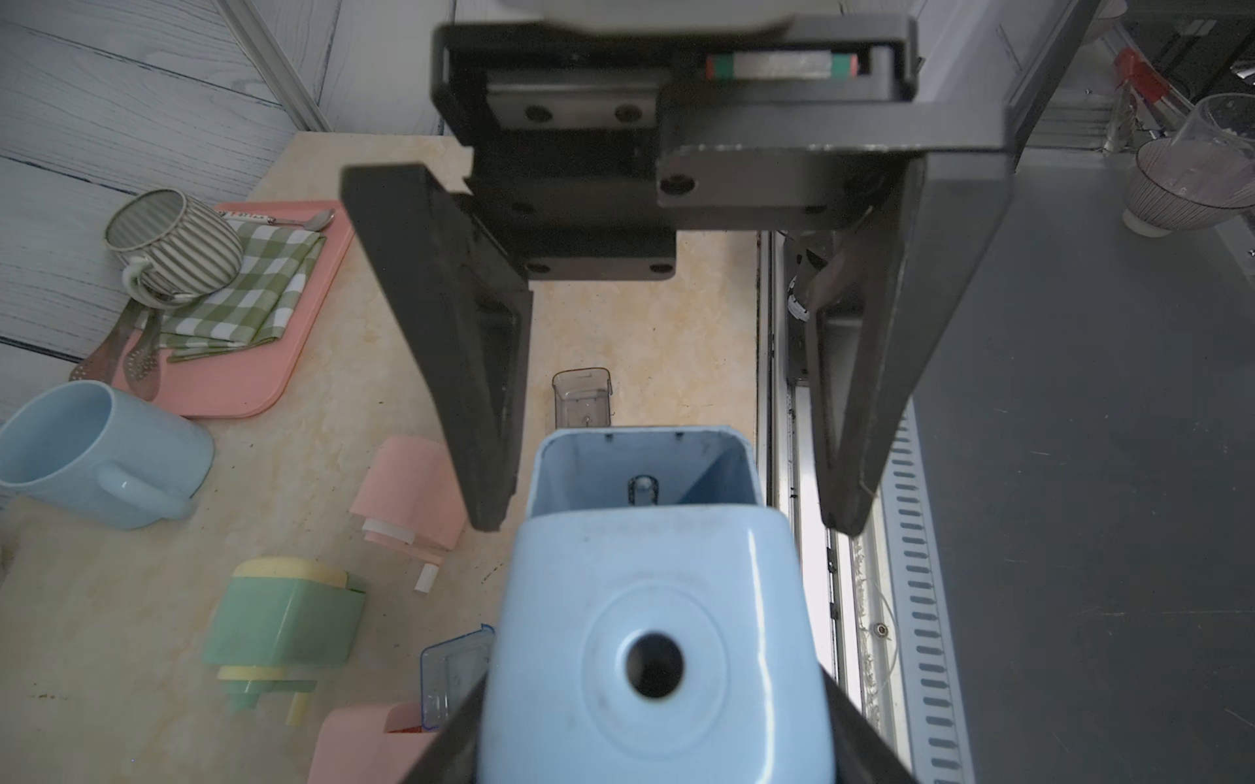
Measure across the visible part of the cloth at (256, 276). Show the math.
Actual size ≈ 16.8 cm
Opposite edges: (203, 356), (289, 227)
Size in the image = √((289 - 203)² + (356 - 227)²) = 155 px
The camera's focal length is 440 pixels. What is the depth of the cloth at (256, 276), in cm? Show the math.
Depth = focal length × actual size / size in the image = 440 × 16.8 / 155 = 47.7 cm
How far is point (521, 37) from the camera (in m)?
0.085
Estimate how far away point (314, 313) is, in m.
0.482
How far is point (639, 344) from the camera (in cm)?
45.7
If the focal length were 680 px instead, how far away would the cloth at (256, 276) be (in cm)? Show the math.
Depth = focal length × actual size / size in the image = 680 × 16.8 / 155 = 73.7 cm
